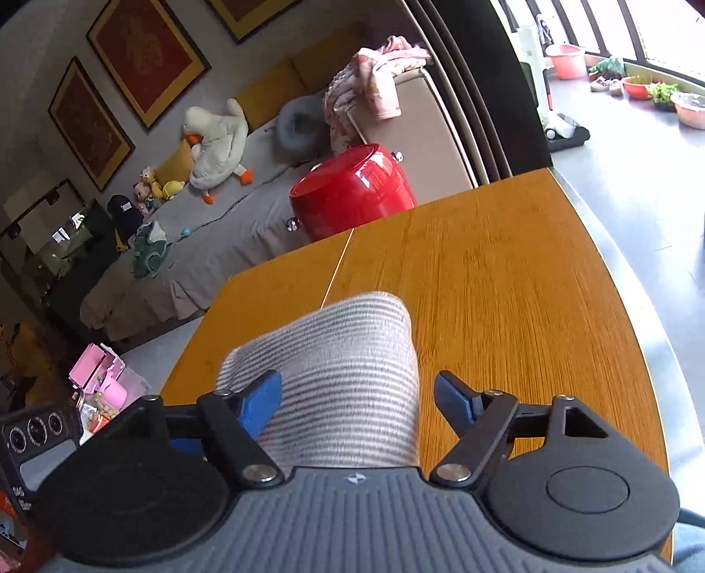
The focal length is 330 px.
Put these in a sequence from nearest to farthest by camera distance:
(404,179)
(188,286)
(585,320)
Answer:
(585,320) → (404,179) → (188,286)

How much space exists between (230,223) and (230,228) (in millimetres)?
60

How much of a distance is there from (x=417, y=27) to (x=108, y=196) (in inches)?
109.24

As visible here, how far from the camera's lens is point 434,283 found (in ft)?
0.95

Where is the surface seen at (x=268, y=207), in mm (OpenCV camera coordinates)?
(-335, -350, 1192)

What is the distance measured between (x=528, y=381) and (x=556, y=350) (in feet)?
0.09

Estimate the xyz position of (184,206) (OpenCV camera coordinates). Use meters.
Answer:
(-1.112, -0.606, 1.868)

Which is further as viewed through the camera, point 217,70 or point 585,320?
point 217,70

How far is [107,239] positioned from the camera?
2.29 meters

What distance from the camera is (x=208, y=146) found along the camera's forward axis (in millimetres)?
1626

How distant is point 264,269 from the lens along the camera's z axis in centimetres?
52.4

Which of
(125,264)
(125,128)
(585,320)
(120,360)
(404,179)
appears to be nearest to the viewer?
(585,320)

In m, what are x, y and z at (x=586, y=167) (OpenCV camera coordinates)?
(1.062, -0.612, 1.157)

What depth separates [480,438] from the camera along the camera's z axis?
0.224ft

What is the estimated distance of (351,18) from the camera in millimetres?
1183

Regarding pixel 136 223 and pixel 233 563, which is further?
pixel 136 223

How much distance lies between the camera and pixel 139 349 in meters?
1.02

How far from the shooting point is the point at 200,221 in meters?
1.90

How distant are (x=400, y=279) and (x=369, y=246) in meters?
0.10

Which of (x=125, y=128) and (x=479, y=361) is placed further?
(x=125, y=128)

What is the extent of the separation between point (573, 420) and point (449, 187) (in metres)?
0.91

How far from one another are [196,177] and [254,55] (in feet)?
2.57

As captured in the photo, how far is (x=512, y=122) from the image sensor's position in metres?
1.12
